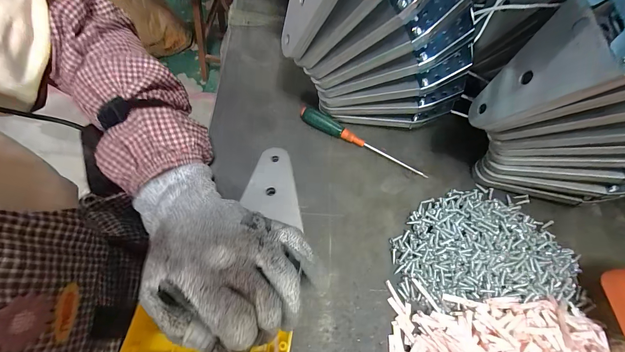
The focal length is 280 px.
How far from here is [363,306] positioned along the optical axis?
24.4cm

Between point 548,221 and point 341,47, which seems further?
point 548,221

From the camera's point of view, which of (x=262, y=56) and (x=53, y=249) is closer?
(x=53, y=249)

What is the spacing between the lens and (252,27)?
35.8 cm

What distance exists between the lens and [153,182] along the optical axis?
0.219 metres

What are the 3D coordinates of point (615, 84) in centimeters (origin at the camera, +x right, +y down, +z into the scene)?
(15.8, -4.8, 14.5)

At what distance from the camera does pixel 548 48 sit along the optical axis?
17.8 cm

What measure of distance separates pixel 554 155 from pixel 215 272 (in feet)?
0.903

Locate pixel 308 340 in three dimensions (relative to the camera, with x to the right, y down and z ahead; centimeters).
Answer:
(-0.4, 13.7, 23.1)

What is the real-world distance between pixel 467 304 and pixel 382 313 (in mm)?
71

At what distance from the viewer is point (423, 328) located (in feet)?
0.761

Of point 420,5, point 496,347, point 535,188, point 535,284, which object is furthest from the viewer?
point 535,188

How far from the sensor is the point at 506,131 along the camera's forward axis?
0.223 meters

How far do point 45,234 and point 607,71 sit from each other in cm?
40.7

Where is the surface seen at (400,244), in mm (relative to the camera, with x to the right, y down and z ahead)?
(83, 65, 263)

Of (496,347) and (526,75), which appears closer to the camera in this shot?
(526,75)

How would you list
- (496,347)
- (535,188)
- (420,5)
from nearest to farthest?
(420,5)
(496,347)
(535,188)

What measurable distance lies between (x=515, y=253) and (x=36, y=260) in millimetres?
401

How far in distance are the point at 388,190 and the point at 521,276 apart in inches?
5.21

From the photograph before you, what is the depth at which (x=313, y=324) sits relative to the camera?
23.6cm

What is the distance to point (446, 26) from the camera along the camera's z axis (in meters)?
0.204

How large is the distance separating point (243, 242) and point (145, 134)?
126 millimetres

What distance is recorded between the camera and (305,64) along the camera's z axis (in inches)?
9.76
